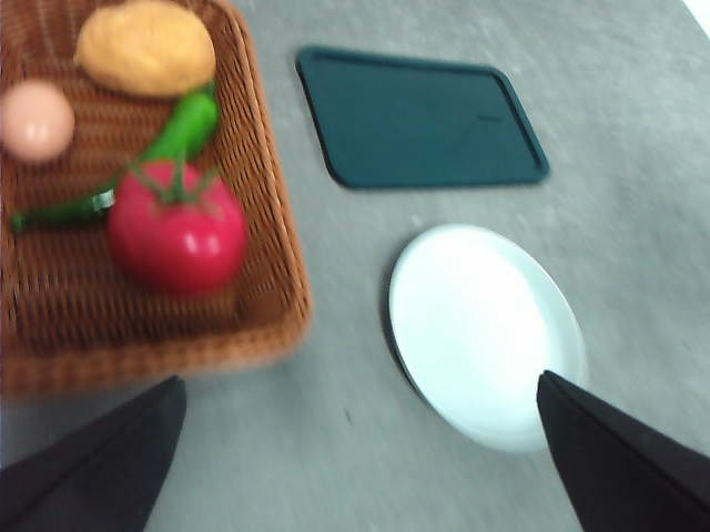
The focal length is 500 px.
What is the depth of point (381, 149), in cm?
47.4
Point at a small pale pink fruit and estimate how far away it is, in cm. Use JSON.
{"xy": [37, 121], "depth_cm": 30.9}
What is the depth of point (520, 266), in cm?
47.0
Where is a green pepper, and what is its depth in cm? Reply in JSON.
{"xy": [179, 133], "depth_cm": 35.1}
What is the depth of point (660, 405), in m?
0.478
